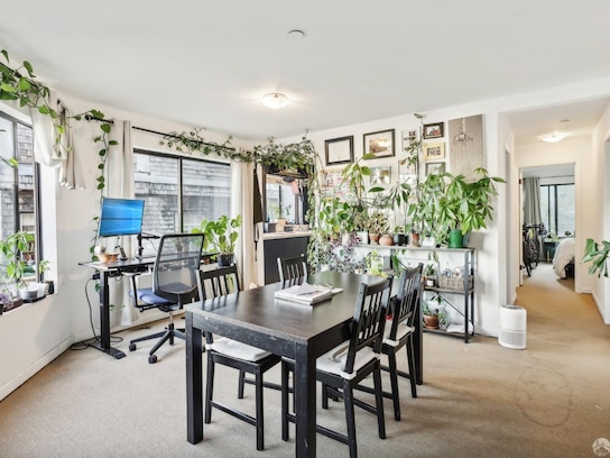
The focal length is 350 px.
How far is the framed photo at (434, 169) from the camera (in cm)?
405.3
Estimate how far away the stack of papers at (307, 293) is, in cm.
221.7
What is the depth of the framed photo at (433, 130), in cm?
404.3
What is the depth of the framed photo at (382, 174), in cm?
444.1
